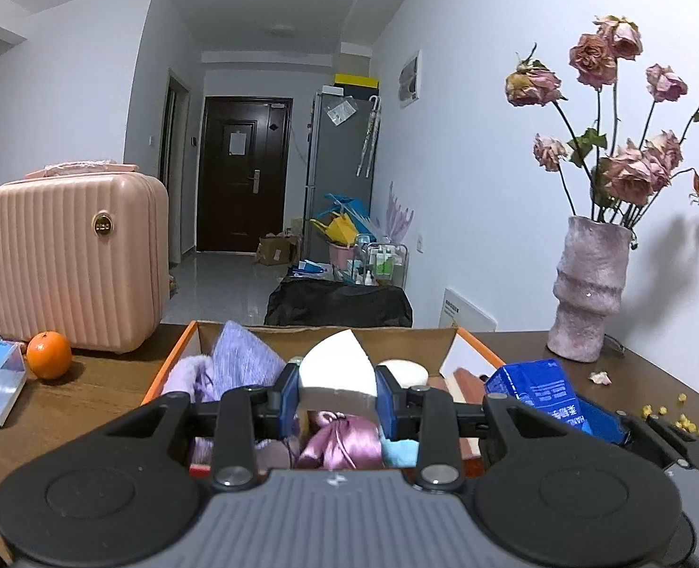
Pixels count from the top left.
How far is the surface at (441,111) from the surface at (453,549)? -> 73.7 inches
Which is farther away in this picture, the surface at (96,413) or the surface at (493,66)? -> the surface at (493,66)
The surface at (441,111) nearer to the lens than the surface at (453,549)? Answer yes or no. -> no
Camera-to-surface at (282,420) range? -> 3.9 inches
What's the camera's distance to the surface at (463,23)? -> 50.0 inches
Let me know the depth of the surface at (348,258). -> 100.7 inches
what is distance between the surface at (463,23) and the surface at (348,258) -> 68.7 inches
